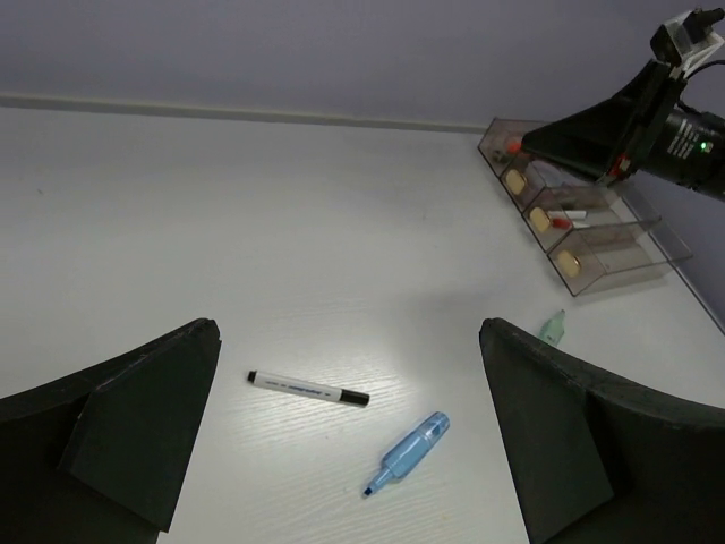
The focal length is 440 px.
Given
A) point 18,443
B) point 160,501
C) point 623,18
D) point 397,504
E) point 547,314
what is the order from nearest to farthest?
point 18,443 → point 160,501 → point 397,504 → point 547,314 → point 623,18

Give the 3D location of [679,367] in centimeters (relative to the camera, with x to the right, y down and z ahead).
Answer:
(44.7, 12.7, 62.5)

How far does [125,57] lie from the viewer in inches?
22.04

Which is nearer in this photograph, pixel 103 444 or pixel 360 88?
pixel 103 444

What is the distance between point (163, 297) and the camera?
0.45 metres

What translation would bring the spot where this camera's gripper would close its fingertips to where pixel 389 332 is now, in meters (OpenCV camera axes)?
(0.033, 0.045, 0.357)

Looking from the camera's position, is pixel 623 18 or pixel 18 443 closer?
pixel 18 443

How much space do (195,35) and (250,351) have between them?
0.42 m

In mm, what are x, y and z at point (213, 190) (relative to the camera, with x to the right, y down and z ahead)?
(-186, -107, 541)

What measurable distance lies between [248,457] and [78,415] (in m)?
0.34

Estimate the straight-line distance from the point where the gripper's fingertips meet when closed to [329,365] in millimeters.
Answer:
321

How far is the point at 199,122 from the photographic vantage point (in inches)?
23.61

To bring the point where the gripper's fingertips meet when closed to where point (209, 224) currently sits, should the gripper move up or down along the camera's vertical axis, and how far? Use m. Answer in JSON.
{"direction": "up", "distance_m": 0.078}

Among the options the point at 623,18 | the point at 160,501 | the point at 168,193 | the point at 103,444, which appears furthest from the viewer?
the point at 623,18

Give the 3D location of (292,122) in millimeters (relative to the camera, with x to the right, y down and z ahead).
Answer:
(-112, -239, 680)

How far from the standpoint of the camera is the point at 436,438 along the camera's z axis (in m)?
0.45

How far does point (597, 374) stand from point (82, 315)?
0.45 meters

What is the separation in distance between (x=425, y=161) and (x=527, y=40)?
26.1 centimetres

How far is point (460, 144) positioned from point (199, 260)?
1.621 feet

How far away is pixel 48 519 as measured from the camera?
7.4cm

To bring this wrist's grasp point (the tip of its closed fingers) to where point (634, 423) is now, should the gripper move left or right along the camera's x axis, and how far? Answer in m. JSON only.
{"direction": "right", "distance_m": 0.046}

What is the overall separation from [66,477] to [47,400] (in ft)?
0.05

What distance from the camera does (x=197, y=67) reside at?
0.60 metres

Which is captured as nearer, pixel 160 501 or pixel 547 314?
pixel 160 501

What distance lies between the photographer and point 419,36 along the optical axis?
0.66 metres

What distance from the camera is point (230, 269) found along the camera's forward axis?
0.49 metres

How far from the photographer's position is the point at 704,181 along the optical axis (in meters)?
0.38
